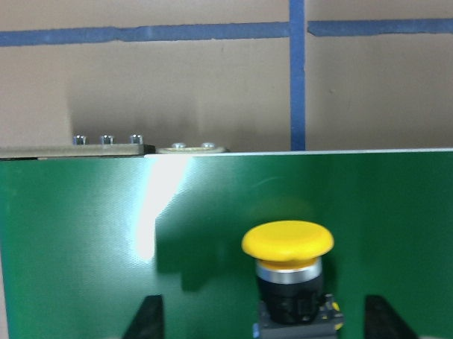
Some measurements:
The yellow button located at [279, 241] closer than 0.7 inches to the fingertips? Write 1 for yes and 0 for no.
0
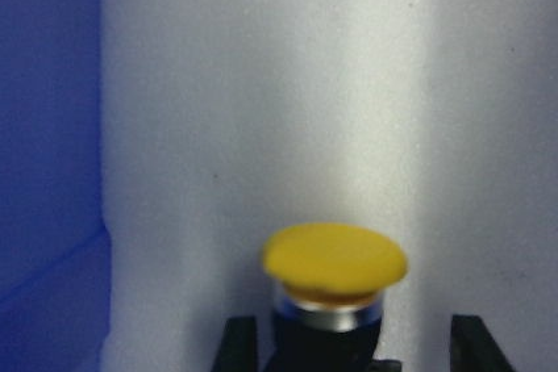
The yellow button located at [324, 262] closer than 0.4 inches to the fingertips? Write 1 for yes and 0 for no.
0
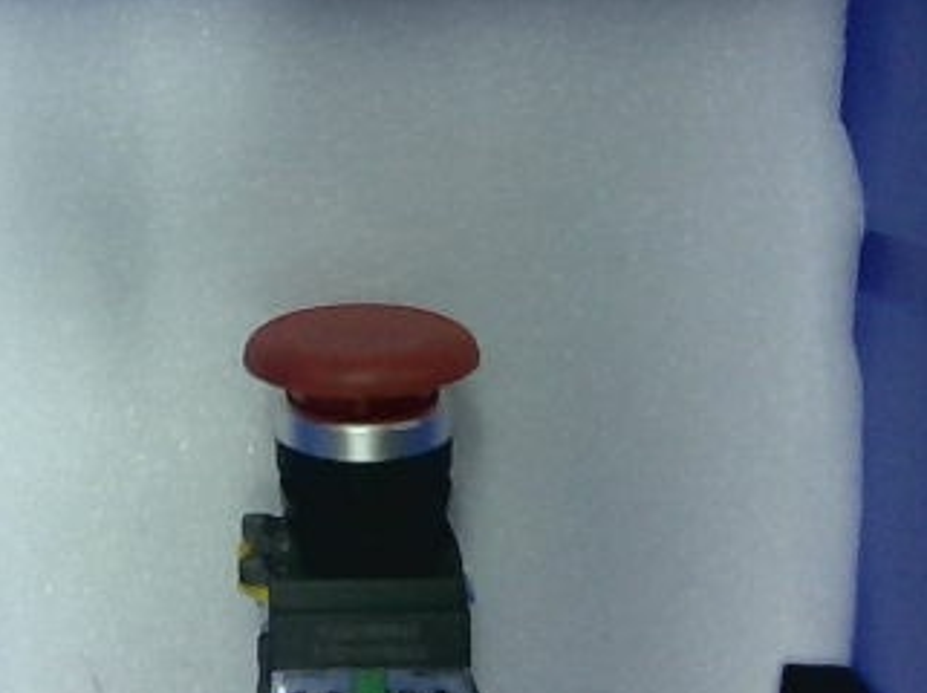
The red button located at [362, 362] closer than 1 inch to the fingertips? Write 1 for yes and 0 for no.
0
